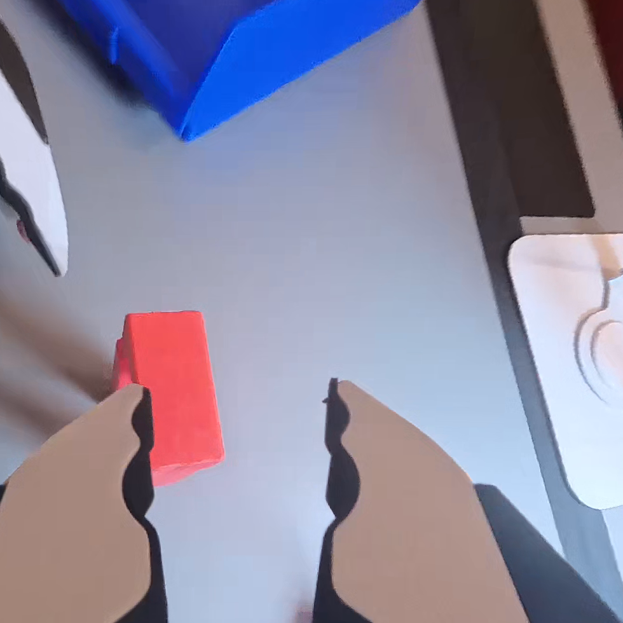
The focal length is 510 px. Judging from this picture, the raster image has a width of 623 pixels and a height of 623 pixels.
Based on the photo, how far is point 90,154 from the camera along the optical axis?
0.347 metres

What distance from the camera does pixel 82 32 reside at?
380 millimetres

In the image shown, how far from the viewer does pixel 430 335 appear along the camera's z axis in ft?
1.322

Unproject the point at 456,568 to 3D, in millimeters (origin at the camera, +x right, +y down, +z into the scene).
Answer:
(21, 39, 73)

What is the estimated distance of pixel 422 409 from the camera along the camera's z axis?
0.375m

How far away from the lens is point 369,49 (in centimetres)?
48.7

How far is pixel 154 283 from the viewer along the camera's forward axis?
330 millimetres

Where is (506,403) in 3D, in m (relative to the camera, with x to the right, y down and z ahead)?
(0.145, 0.076, 0.407)

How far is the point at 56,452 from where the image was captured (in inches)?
3.58

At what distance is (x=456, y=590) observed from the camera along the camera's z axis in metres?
0.069

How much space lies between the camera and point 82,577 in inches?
2.53
